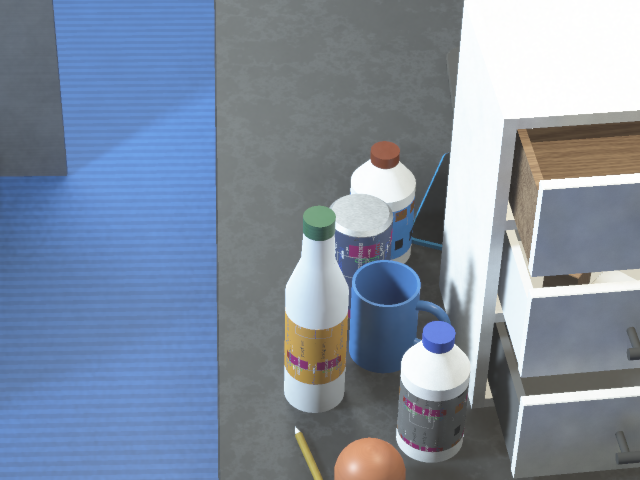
measured depth of the mug at 386,315 (m): 1.8
the bottle at 316,319 depth estimate (m): 1.8
